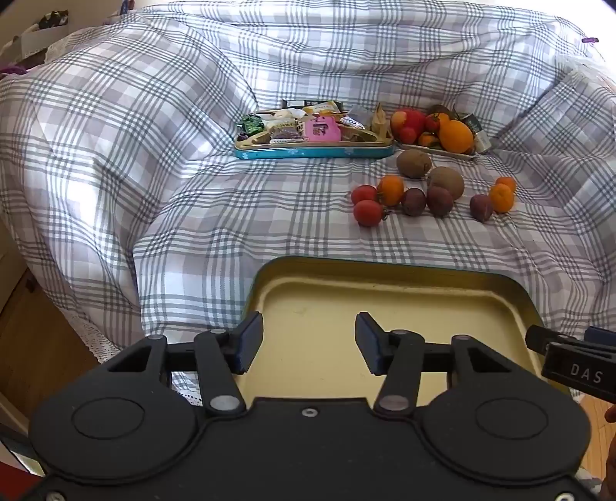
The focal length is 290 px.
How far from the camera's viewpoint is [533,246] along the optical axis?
0.33 meters

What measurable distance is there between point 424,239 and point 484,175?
26.5 cm

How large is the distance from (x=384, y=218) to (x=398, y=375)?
0.29 metres

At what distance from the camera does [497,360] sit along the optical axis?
72 millimetres

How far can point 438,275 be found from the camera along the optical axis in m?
0.29

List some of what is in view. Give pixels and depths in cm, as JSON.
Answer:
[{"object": "cloth", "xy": [154, 154], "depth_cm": 39.3}]

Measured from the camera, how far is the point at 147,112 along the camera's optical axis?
1.176 ft

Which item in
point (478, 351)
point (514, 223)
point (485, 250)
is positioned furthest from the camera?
point (514, 223)

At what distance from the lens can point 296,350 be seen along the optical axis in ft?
0.83

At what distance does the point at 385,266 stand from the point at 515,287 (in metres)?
0.17

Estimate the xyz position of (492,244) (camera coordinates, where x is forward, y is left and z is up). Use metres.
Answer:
(0.326, -0.241, 0.008)

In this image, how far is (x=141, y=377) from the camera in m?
0.06

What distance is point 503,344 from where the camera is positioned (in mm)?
248

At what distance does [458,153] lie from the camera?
0.50 meters

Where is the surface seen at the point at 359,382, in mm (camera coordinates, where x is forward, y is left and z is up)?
(231, -43, -116)

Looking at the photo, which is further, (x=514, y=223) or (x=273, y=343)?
(x=514, y=223)

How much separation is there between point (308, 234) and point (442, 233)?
0.576 feet

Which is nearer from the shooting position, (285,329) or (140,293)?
(285,329)
